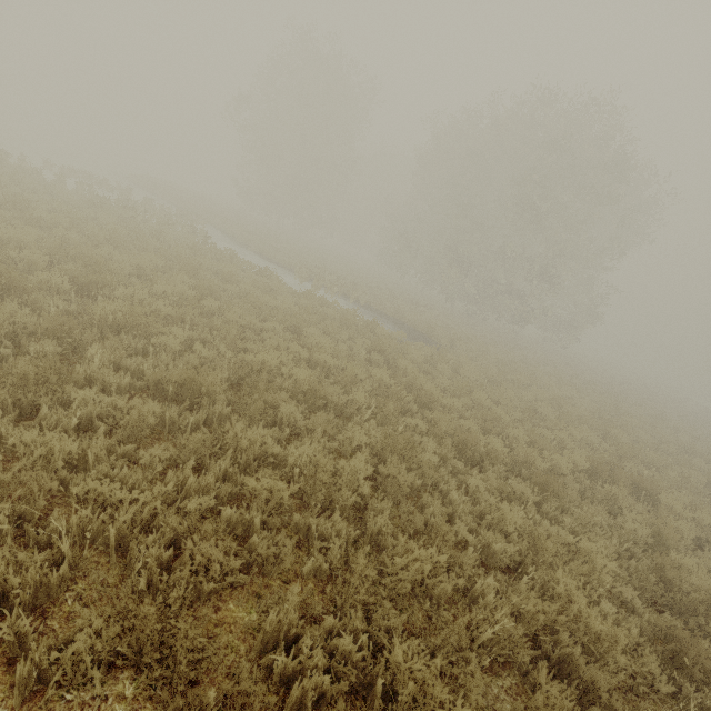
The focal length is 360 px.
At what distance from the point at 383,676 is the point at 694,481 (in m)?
11.9

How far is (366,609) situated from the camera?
353 cm

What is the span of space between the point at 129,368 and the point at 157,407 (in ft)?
5.07

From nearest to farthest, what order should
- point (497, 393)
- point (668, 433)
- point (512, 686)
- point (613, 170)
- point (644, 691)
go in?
point (512, 686)
point (644, 691)
point (497, 393)
point (668, 433)
point (613, 170)

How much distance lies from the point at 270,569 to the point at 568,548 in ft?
15.3

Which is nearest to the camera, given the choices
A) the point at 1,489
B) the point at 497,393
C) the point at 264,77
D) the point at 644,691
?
the point at 1,489

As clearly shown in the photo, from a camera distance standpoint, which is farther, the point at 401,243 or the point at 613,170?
the point at 401,243

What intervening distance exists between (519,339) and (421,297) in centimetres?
875

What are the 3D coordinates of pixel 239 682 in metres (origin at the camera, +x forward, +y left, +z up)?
(2.57, 0.84, -2.37)

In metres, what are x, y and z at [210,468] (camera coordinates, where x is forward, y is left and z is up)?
(4.18, 1.70, -1.33)

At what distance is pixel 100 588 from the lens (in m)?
2.78

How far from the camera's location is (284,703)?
265 cm

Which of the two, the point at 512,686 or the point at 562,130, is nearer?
the point at 512,686

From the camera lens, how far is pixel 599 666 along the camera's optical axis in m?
3.70

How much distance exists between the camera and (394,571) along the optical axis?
3.75m

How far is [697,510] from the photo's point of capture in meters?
8.70

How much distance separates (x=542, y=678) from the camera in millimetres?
2926

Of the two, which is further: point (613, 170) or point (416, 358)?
point (613, 170)

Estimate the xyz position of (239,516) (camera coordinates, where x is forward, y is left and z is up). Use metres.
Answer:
(3.72, 1.22, -1.68)

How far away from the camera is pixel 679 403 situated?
31781 millimetres
